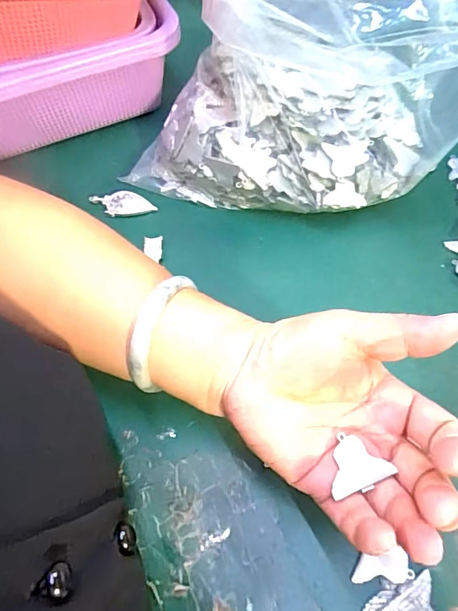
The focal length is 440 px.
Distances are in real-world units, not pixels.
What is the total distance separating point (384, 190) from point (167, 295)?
7.89 inches

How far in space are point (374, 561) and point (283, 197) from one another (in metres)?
0.24

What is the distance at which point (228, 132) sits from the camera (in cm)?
34.1

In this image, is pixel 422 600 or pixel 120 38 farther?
pixel 120 38

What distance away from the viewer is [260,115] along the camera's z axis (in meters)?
0.33

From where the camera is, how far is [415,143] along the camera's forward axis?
338mm

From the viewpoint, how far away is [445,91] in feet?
0.94

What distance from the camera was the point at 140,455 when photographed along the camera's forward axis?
282mm

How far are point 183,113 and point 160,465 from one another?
0.913 ft

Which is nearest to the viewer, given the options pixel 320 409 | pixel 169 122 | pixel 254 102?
pixel 320 409

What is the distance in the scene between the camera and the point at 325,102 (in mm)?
315

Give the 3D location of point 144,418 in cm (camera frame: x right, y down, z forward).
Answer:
(-5.5, 7.3, 29.2)

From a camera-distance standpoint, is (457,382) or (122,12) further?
(122,12)

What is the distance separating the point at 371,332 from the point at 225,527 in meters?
0.14

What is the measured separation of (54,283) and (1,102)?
8.19 inches

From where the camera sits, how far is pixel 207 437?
285 mm

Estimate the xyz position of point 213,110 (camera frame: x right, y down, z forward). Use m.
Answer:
(-0.013, -0.162, 0.351)

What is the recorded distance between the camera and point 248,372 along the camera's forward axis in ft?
0.73

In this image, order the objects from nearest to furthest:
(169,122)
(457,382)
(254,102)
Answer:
(457,382), (254,102), (169,122)

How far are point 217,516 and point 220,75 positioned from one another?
33.3 cm

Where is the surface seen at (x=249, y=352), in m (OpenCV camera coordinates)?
(0.011, 0.023, 0.225)

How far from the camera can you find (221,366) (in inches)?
8.95

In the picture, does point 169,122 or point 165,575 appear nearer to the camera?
point 165,575
